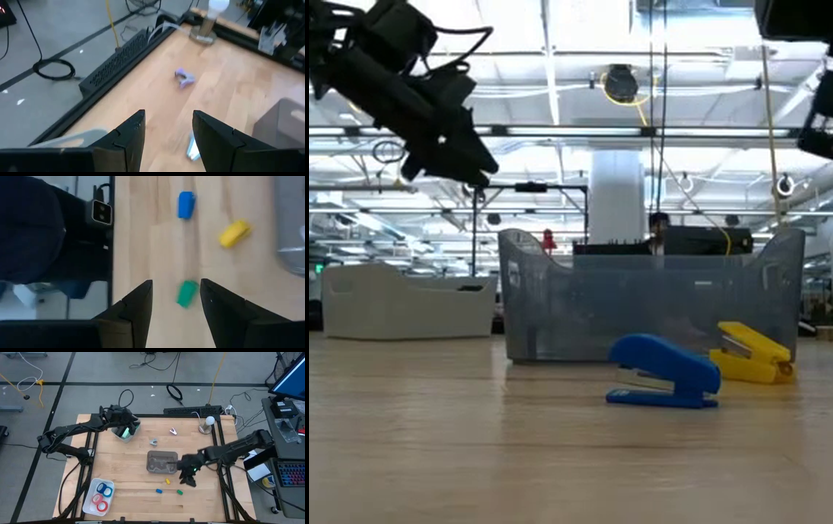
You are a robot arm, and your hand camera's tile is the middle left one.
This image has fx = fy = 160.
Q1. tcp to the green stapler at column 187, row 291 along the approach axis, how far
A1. Approximately 9.7 cm.

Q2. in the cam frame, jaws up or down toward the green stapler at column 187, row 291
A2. It's down.

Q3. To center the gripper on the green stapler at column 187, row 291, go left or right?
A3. The green stapler at column 187, row 291? right.

